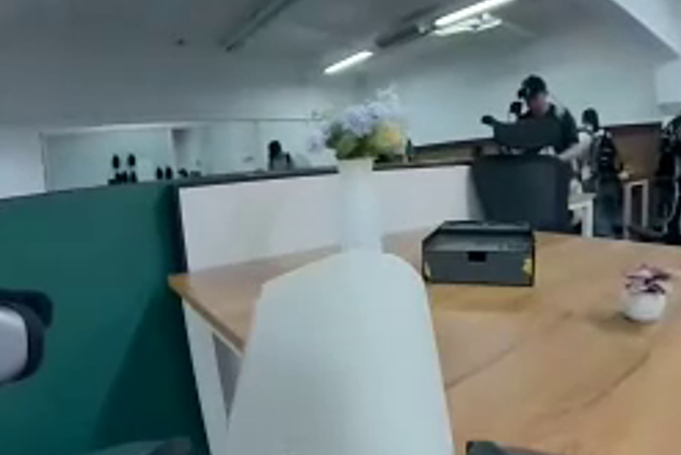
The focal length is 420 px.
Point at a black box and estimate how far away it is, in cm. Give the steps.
Pixel: (497, 255)
Edges: (423, 253), (533, 253)
Size in pixels = 533 - 423 = 110 px
True size ~ 19.3 cm
Depth = focal length * true size / size in pixels = 420 * 19.3 / 110 = 73.7 cm
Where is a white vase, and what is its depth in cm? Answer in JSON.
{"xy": [362, 230], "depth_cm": 83.0}
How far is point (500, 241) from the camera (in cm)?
80.0
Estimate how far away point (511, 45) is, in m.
4.916
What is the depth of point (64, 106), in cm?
491.1
